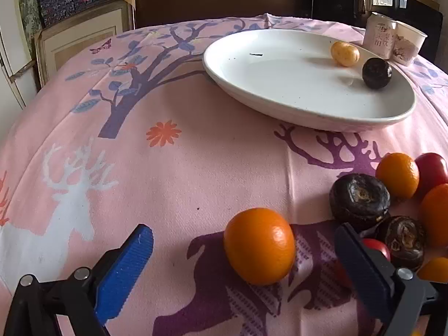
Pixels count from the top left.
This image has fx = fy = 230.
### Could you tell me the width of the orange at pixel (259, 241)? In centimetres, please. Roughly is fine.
About 3 centimetres

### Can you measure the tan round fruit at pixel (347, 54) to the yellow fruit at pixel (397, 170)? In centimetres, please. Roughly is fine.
About 21 centimetres

